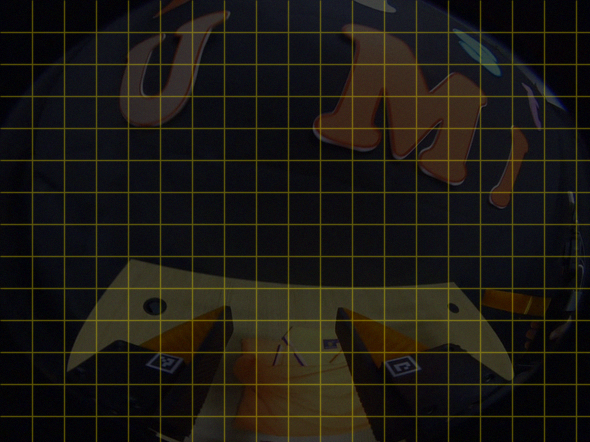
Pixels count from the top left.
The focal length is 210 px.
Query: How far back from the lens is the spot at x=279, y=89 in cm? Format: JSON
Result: {"result_cm": 25.5}
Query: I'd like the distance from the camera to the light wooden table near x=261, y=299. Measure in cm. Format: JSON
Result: {"result_cm": 46.2}
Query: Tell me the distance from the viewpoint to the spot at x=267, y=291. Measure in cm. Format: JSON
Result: {"result_cm": 48.9}
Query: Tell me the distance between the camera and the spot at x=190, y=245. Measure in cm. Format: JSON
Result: {"result_cm": 39.2}
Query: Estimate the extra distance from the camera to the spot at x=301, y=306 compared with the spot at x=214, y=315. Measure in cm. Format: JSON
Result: {"result_cm": 34.7}
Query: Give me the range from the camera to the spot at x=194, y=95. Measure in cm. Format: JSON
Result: {"result_cm": 24.5}
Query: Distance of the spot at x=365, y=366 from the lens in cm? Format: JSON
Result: {"result_cm": 7.0}
